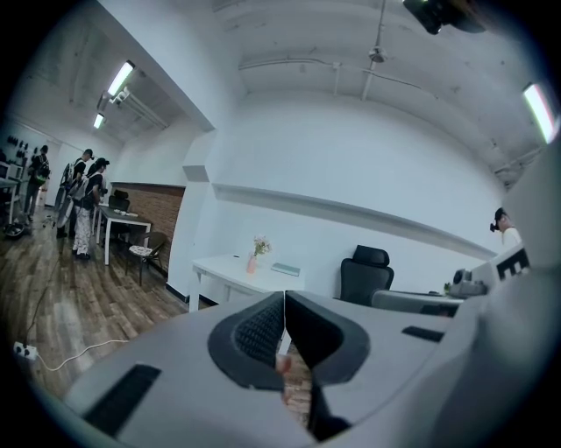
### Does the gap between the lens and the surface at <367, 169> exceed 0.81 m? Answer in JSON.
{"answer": true}

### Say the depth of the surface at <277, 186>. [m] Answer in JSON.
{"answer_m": 1.25}

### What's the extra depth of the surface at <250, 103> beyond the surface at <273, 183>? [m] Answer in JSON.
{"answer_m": 0.24}

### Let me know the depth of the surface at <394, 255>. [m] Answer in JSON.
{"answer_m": 1.10}

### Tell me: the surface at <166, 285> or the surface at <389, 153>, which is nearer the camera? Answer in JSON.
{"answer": "surface at <389, 153>"}

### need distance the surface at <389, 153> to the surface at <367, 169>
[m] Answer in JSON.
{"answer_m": 0.39}

